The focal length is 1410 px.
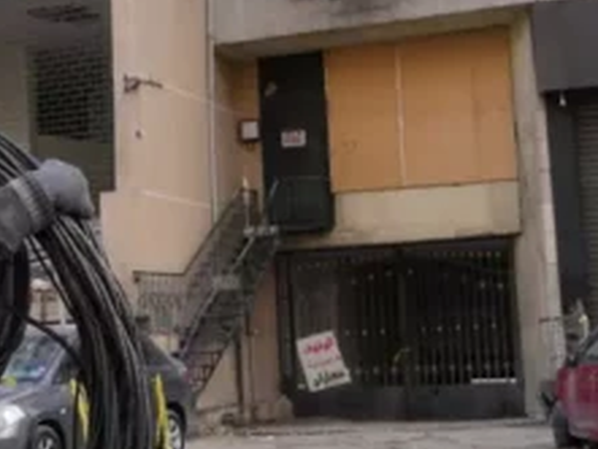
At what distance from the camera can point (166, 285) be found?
73.0 ft

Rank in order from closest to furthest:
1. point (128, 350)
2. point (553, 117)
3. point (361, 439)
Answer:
point (128, 350)
point (361, 439)
point (553, 117)

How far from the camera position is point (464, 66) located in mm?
24850

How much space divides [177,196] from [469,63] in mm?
5586

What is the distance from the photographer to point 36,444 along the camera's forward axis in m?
12.7

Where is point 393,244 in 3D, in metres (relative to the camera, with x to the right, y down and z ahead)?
(1.60, 0.34, 25.26)

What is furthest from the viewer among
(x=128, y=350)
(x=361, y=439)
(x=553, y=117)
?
(x=553, y=117)

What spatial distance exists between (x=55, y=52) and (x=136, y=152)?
214 inches

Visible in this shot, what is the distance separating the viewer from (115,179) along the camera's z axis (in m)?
22.0

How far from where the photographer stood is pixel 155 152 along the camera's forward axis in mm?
22365

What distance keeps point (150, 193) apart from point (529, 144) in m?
6.21

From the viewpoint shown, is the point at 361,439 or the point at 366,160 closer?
the point at 361,439

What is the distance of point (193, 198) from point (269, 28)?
328 cm

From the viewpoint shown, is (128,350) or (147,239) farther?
(147,239)

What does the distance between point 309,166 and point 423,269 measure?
265 cm

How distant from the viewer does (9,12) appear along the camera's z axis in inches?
961

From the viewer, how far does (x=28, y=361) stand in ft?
44.1

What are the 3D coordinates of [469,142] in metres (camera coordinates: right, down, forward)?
(2.84, -1.42, 24.83)

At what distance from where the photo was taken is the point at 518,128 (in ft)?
79.7

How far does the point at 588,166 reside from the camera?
23.6 meters

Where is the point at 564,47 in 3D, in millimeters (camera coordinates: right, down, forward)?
(4066, -2782, 22959)

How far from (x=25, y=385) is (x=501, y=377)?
12.8 meters

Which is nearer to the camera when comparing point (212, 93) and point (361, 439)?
point (361, 439)
